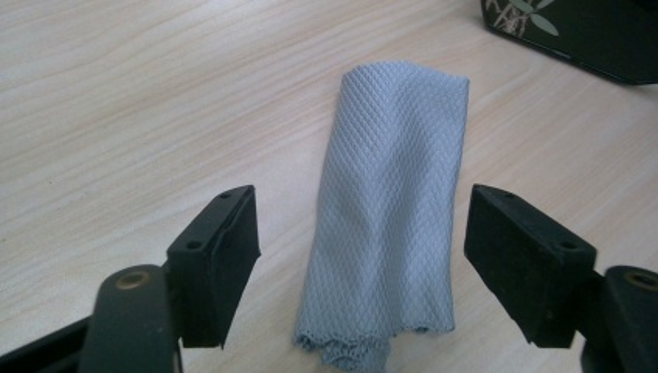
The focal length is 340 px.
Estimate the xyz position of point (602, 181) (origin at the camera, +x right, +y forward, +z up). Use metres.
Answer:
(0.160, 0.195, 0.003)

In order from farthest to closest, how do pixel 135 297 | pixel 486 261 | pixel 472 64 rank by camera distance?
1. pixel 472 64
2. pixel 486 261
3. pixel 135 297

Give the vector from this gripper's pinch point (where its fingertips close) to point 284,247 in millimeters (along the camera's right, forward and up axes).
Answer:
(-31, 49, -22)

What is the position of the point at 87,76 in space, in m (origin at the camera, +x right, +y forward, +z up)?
(-0.128, 0.176, 0.058)

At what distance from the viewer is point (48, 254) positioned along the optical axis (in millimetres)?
149

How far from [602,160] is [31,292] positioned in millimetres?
303

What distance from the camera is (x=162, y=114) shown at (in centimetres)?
17.5

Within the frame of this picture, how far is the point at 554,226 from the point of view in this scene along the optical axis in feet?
0.25

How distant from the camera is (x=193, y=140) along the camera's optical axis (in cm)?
17.3

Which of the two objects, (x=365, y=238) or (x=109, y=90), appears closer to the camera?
(x=365, y=238)

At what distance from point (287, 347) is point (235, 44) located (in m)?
0.16

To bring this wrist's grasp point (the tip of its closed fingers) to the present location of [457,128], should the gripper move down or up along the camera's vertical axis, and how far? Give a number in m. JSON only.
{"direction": "up", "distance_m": 0.037}

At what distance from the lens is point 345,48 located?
201mm

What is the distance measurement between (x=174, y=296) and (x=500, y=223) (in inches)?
3.03

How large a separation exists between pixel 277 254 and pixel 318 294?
0.03m

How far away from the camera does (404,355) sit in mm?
154

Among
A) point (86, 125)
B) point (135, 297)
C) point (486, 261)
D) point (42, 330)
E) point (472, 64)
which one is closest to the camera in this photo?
point (135, 297)

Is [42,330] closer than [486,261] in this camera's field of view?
No

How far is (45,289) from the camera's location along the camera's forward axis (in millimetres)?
145

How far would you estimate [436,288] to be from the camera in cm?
15.8

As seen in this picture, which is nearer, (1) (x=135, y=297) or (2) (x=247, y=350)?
(1) (x=135, y=297)

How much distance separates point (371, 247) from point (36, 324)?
0.14m

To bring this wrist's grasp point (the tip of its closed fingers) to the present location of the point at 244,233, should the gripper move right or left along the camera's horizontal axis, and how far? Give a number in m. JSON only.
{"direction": "left", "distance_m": 0.032}

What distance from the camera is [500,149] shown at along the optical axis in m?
0.19

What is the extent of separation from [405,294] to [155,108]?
0.516 ft

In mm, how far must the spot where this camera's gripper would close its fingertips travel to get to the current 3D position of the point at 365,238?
31

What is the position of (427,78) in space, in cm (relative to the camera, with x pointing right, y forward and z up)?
(5.0, 17.0, 5.5)
